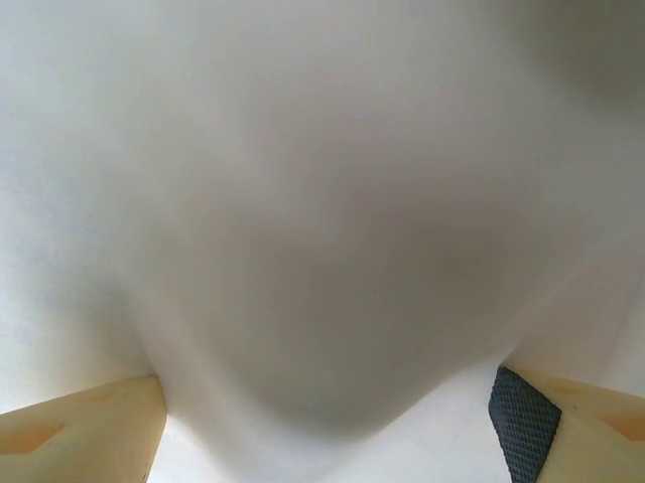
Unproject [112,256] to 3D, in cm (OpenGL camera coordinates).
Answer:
(-4.0, -0.3, -7.3)

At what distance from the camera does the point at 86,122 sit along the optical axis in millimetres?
62

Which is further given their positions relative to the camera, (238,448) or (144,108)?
(238,448)

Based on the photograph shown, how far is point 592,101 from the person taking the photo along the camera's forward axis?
6.1cm

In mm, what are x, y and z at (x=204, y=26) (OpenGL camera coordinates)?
(-17, 31, -56)

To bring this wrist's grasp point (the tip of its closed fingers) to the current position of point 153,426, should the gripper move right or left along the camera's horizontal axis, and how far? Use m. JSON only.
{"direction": "left", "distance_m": 0.040}

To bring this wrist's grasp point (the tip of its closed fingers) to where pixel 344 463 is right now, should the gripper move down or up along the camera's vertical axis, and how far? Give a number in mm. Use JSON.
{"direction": "down", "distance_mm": 24}

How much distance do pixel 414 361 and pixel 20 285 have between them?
0.270 feet

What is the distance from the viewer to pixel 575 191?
6.8 cm

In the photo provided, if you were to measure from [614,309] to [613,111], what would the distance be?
0.042 metres

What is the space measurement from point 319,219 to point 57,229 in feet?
0.157

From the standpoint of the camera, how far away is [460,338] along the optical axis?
0.274ft

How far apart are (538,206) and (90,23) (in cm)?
7.7

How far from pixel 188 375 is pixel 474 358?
0.064 metres

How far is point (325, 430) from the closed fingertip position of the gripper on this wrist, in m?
0.012

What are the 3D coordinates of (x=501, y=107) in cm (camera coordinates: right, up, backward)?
(2.8, 2.1, -6.1)

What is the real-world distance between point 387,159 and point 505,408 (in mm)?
63

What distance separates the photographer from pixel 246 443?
10.0 centimetres

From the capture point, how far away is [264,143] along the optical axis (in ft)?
0.209

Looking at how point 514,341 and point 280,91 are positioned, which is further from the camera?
point 514,341

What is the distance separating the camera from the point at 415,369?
0.288 feet

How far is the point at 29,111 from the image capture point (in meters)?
0.061

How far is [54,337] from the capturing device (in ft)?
0.272

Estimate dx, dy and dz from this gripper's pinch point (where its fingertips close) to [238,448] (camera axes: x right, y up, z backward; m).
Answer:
(-0.024, -0.018, -0.007)

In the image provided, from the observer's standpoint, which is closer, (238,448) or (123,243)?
(123,243)
